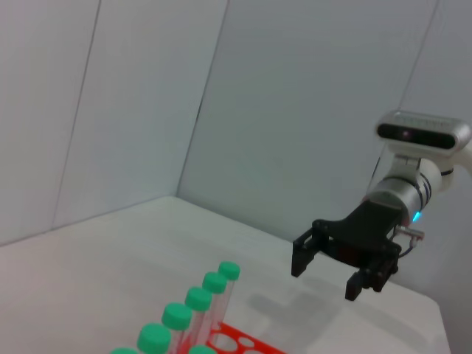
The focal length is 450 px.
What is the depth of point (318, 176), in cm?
91.2
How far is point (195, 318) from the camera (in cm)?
35.8
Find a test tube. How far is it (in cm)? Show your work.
Pixel: (155, 335)
Edge pixels: (138, 338), (170, 338)
Size in the image = 170 − 138 = 32 px
Real size ≈ 2.1 cm
Distance = focal length × real size / size in the image = 450 × 2.1 / 32 = 29.5 cm
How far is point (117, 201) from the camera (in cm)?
78.9
